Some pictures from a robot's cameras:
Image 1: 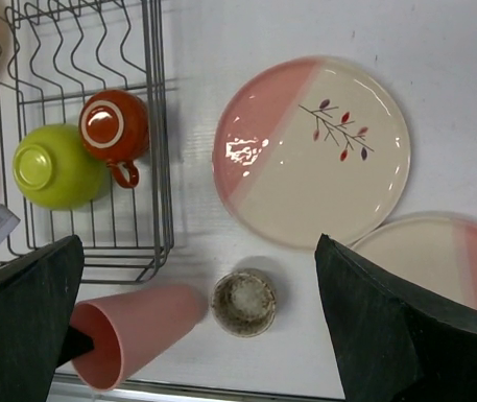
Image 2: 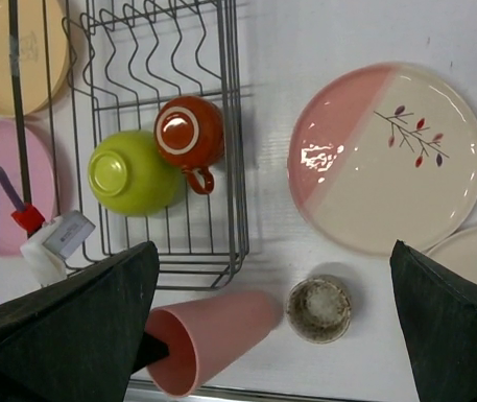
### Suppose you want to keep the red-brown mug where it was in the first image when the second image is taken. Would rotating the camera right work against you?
no

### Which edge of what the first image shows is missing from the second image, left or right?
right

